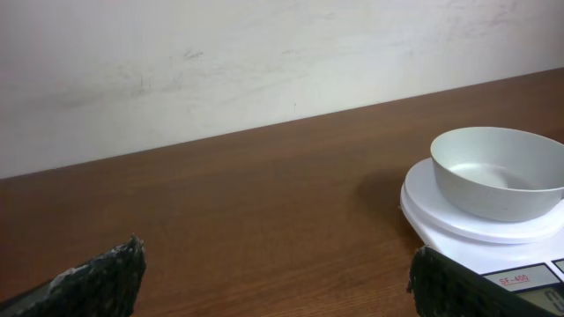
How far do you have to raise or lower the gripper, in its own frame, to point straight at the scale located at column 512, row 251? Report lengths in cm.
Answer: down: 11.2 cm
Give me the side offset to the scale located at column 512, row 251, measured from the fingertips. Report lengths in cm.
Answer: right: 20.5 cm
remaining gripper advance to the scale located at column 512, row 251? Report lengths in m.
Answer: about 0.120 m
